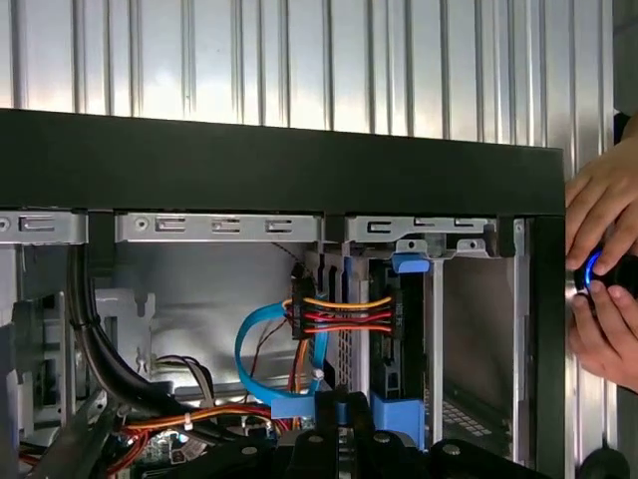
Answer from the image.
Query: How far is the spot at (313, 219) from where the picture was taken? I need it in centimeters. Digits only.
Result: 17.4
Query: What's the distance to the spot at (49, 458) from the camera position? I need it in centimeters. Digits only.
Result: 17.6
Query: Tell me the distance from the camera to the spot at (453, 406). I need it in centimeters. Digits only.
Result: 28.4
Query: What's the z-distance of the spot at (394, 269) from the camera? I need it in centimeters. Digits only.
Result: 20.1
